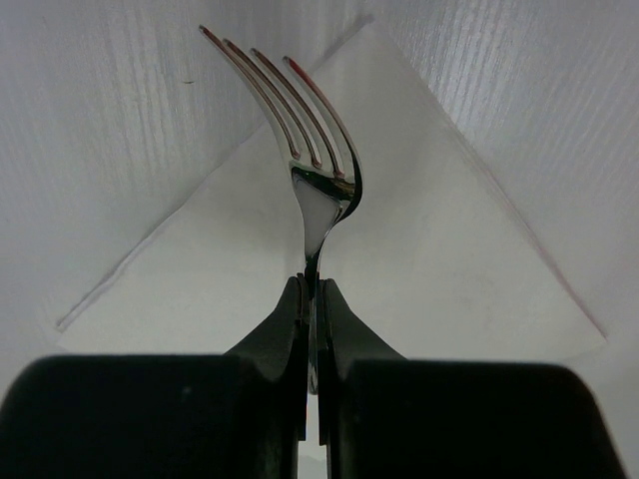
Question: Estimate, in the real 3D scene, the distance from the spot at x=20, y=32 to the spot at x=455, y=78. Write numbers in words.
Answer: one hundred thirty-three millimetres

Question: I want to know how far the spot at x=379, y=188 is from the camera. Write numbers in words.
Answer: one hundred forty-eight millimetres

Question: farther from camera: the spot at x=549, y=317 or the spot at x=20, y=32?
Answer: the spot at x=549, y=317

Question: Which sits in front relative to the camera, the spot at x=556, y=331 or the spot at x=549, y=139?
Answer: the spot at x=549, y=139

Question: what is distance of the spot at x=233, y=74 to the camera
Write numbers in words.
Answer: one hundred twenty-three millimetres

